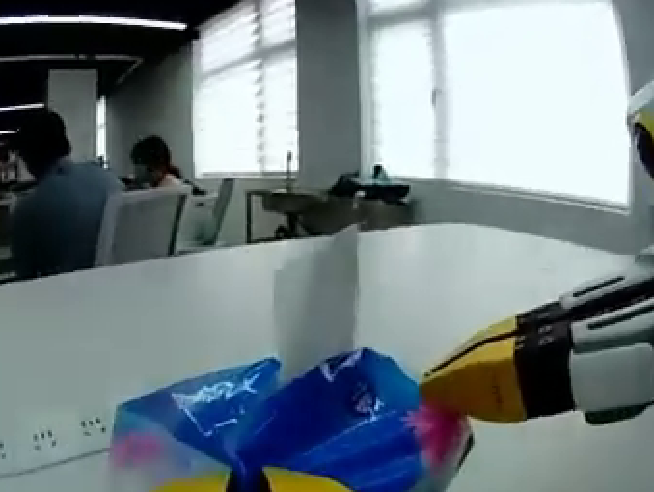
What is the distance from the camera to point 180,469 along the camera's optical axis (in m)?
0.12

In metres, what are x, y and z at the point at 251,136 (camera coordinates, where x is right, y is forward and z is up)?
(-0.688, 3.750, 1.052)

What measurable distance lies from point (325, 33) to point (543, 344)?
3.20m

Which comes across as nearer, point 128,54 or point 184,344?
point 184,344

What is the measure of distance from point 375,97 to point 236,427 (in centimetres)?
277.6

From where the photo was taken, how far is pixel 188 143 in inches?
181.64

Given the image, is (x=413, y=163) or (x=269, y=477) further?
(x=413, y=163)

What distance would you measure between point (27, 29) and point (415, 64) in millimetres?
4203

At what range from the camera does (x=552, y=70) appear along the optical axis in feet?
5.73

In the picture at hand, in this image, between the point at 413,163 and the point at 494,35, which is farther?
the point at 413,163

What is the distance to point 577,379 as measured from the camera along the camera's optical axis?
11.0 centimetres

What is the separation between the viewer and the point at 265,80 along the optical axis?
139.12 inches

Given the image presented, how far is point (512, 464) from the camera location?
246 mm

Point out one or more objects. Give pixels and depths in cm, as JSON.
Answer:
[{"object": "white tissue", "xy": [317, 296], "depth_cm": 16.7}, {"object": "blue tissue pack", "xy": [327, 419], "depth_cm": 14.3}]

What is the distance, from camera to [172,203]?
4.377ft

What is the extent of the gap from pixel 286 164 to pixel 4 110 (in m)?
4.24

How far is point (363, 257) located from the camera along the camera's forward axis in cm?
92.9

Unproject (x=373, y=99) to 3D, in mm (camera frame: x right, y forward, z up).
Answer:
(340, 2668, 999)
